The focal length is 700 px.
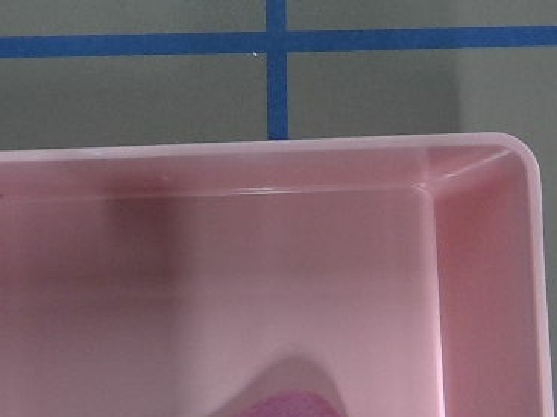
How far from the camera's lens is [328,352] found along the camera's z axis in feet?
1.104

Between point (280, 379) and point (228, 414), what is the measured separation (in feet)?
0.097

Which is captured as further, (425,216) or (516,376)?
(425,216)

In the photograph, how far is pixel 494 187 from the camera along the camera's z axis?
27.0 cm

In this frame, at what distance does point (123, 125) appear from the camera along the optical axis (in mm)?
339

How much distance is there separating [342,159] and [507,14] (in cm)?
14.5

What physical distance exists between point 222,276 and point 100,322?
0.202 ft

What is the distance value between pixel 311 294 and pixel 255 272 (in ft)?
0.095

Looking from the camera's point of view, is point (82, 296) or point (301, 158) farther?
point (82, 296)

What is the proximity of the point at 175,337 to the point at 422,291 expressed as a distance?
12.0 centimetres

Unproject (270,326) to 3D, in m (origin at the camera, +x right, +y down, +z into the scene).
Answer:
(-0.004, 0.056, 0.336)

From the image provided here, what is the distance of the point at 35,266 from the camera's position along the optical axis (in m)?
0.334

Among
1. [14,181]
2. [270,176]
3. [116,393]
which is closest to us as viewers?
[14,181]

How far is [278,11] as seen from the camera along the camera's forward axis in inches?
13.45

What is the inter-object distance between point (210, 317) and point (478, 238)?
0.130 metres

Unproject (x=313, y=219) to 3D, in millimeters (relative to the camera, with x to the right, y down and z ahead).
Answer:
(17, 5, 337)

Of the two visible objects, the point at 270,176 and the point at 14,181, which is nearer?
the point at 14,181

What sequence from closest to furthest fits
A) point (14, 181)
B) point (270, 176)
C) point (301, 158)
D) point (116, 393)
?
point (301, 158)
point (14, 181)
point (270, 176)
point (116, 393)

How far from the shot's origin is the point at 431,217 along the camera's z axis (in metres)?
0.338

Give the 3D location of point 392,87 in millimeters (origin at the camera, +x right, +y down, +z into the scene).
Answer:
(56, -59, 342)

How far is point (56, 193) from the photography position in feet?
1.060

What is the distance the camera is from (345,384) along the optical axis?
33.7cm

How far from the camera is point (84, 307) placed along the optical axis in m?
0.334
